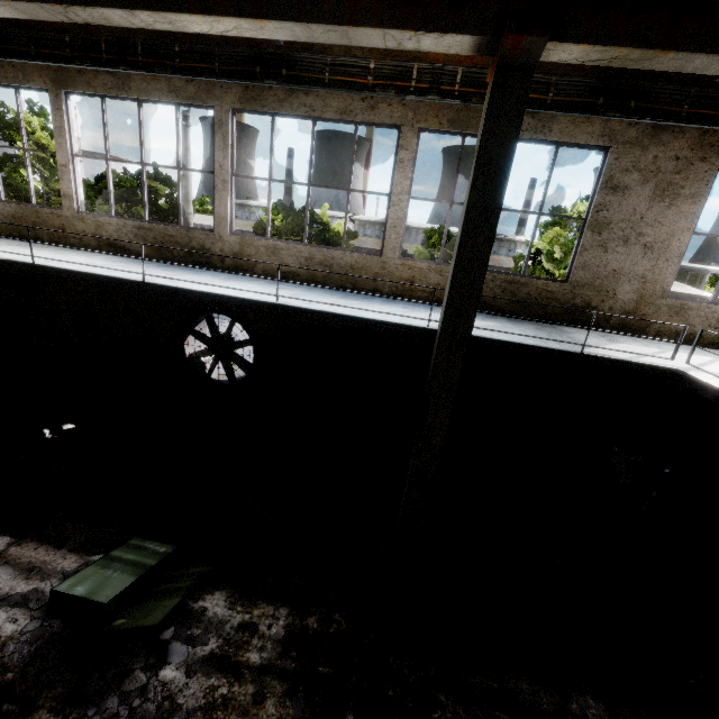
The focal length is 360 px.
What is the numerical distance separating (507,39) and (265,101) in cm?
547

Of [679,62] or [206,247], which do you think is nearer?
[679,62]

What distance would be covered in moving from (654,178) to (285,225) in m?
19.2

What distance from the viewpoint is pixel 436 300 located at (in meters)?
8.34

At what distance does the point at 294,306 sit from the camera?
20.7ft

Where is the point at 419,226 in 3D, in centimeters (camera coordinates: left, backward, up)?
(-805, -4816, 1783)

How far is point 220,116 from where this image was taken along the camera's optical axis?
25.8 feet

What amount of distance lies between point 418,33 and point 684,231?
6.56 meters

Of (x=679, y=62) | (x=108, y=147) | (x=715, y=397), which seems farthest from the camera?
(x=108, y=147)

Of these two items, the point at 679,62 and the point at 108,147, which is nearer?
the point at 679,62

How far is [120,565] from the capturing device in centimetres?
495

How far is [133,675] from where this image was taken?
14.3 ft

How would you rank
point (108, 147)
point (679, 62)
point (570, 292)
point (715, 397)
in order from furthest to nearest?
point (108, 147) > point (570, 292) > point (715, 397) > point (679, 62)

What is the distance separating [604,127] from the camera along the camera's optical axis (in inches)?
271

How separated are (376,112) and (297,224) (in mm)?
16109

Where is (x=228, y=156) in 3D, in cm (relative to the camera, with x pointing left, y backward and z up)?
(295, -809, 457)

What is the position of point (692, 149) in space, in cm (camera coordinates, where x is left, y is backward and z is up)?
(-628, -678, 395)

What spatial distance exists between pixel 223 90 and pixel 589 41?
6938mm

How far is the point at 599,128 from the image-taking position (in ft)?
22.6

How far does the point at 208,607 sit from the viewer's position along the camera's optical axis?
17.2 ft

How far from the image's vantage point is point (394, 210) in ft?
25.9

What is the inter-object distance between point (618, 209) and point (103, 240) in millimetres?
11904

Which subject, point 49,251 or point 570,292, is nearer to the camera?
point 570,292
